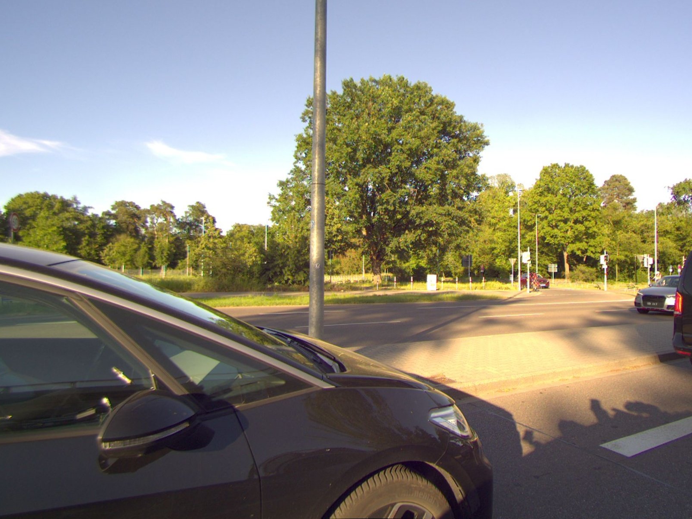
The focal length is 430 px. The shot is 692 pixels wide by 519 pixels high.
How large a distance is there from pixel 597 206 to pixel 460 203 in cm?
5094

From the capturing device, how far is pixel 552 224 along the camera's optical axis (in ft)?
253

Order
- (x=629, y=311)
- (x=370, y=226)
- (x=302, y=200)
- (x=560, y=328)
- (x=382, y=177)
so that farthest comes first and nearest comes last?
(x=370, y=226) → (x=302, y=200) → (x=382, y=177) → (x=629, y=311) → (x=560, y=328)

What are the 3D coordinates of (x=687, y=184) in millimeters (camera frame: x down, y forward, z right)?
(-13281, 74306, 62835)

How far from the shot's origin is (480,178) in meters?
41.3

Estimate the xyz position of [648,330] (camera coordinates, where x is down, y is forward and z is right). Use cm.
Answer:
(147, 878, 655)

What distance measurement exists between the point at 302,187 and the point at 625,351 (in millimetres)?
35621

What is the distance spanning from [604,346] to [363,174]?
30.6 meters

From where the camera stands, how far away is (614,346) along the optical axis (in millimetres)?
7026

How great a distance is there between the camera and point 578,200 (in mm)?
71603

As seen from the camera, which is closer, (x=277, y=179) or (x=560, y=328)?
(x=560, y=328)

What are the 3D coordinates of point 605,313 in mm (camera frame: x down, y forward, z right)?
(1705, 13379, 8512)

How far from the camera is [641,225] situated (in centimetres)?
6972

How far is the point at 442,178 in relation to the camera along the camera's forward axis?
122 feet

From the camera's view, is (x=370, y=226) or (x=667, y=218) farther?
(x=667, y=218)

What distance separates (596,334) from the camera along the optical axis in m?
8.15

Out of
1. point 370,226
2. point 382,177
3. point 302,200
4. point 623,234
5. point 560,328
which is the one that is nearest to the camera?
point 560,328

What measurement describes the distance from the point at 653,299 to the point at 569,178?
6870 centimetres

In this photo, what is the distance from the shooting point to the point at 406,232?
4456cm

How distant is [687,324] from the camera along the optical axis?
5646mm

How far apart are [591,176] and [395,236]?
49423mm

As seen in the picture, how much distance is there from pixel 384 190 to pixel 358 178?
2417mm
